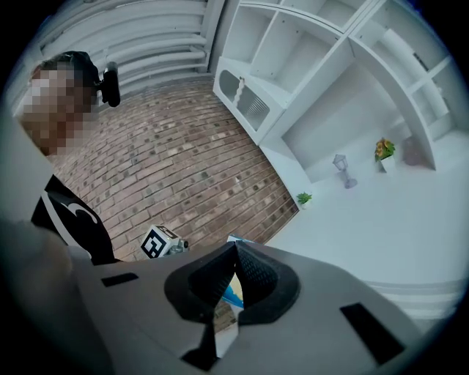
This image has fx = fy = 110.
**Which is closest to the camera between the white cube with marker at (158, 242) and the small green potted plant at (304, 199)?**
white cube with marker

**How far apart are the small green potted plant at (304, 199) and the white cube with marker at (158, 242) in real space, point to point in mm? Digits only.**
696

